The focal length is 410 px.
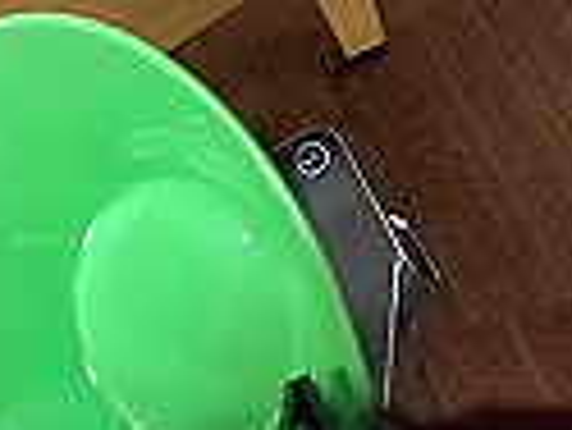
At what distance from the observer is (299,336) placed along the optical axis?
0.158m

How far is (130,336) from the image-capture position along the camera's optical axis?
0.176 m

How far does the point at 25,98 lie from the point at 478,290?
87.0 centimetres

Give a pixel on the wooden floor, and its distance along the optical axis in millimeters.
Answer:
(519, 171), 813 millimeters

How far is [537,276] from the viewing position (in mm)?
812

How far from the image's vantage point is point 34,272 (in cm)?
17.6

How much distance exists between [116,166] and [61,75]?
4.2cm

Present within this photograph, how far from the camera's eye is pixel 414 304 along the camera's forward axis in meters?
0.639

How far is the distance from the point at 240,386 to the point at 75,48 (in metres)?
0.140

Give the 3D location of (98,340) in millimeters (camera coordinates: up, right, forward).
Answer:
(-57, -84, 181)

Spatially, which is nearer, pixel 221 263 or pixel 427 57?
pixel 221 263

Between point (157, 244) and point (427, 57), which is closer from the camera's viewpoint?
point (157, 244)

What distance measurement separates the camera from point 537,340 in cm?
81.8

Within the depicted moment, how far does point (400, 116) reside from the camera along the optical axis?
2.897ft

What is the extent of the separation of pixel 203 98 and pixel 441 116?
82.4 centimetres

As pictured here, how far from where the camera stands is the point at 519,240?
81.9cm

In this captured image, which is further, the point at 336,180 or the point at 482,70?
the point at 482,70

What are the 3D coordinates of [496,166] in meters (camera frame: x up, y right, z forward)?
(0.093, 0.405, 0.826)
